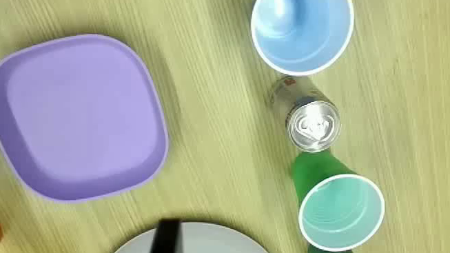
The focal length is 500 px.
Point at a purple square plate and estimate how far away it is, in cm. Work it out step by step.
Pixel: (78, 116)
Endpoints: (53, 40), (100, 198)
Span in pixels = sqrt((100 - 53)^2 + (198 - 40)^2) = 165 px
Physical span ≈ 18.5 cm
Depth = focal length * physical span / span in pixels = 500 * 18.5 / 165 = 56.1 cm
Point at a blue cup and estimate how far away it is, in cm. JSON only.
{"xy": [301, 20], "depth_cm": 55.7}
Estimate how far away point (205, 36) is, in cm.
55.9
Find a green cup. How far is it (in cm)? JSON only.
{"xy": [340, 211], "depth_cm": 59.5}
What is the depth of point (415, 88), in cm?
60.6
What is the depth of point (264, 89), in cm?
59.1
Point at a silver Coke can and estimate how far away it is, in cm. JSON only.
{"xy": [309, 118], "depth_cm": 49.8}
